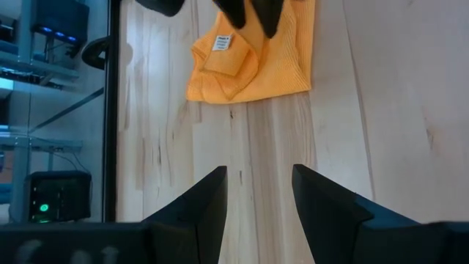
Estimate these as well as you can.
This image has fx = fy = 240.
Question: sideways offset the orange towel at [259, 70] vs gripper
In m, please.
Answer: right 0.015

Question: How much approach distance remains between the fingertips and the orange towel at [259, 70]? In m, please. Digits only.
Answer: 0.174

